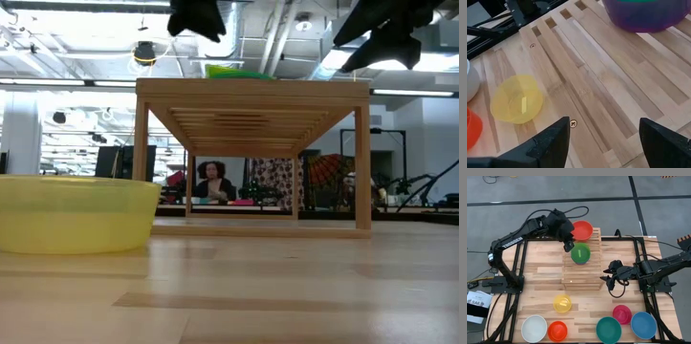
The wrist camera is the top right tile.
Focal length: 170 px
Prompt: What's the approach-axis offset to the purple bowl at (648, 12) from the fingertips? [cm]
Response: approx. 8.9 centimetres

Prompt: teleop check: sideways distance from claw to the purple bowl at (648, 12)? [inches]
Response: right 1.8 inches

